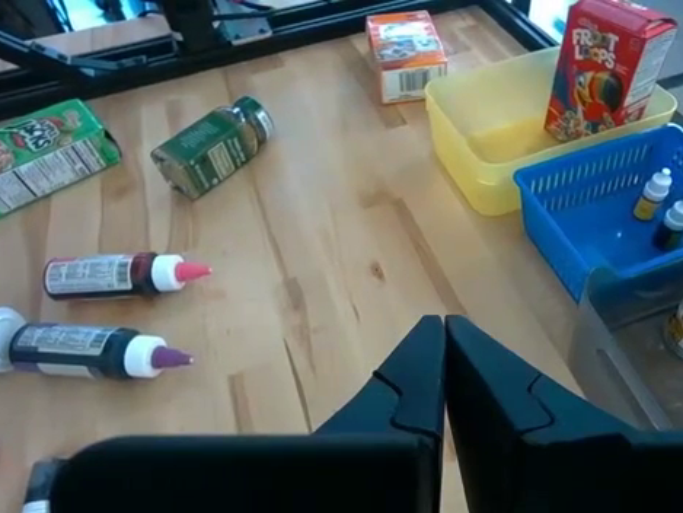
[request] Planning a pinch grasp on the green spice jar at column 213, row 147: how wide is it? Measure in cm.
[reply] I'd put it at 5.5 cm.
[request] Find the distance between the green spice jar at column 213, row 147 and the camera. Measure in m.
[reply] That's 0.426 m.
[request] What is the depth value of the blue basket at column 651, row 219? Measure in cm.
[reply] 39.4 cm or so.
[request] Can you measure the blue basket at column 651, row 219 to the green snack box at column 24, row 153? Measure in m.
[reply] About 0.558 m.
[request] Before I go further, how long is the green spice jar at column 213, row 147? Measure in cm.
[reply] That's around 11.2 cm.
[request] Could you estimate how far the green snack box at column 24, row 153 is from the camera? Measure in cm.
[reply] Maybe 42.9 cm.
